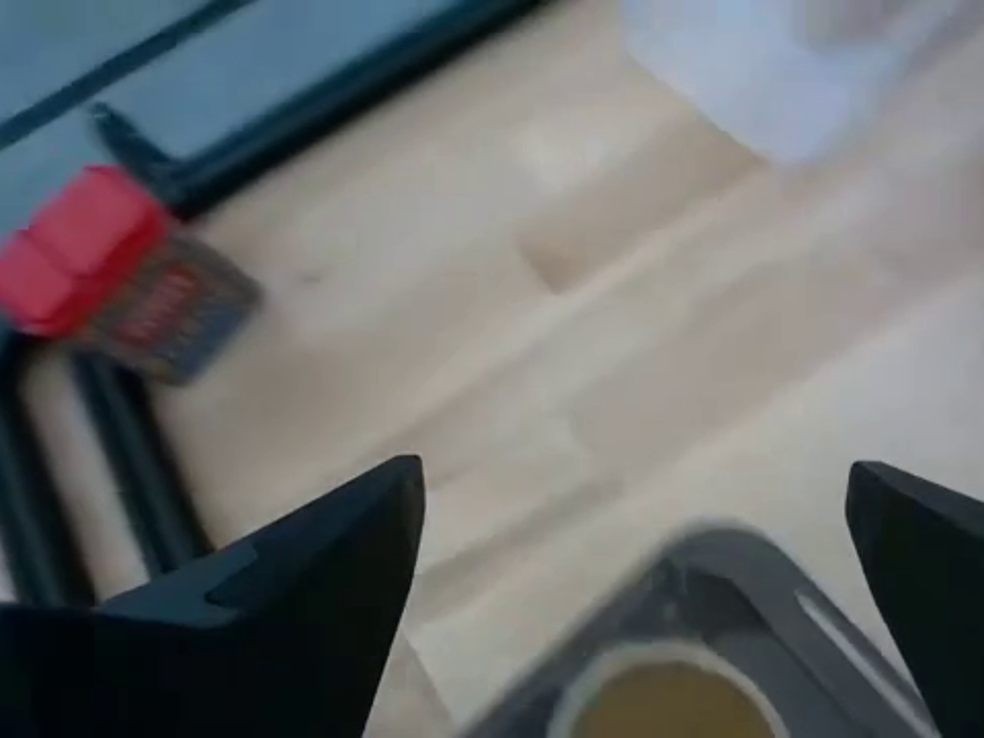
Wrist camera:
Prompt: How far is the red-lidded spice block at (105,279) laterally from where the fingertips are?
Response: The lateral move that lines the hand up with the red-lidded spice block at (105,279) is 18.4 cm left.

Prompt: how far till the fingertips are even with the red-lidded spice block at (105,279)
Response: The approach-axis offset between the TCP and the red-lidded spice block at (105,279) is 15.1 cm.

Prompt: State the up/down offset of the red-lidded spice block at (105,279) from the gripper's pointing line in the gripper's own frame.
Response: The tool-frame vertical offset from the gripper line to the red-lidded spice block at (105,279) comes out to 0.4 cm up.

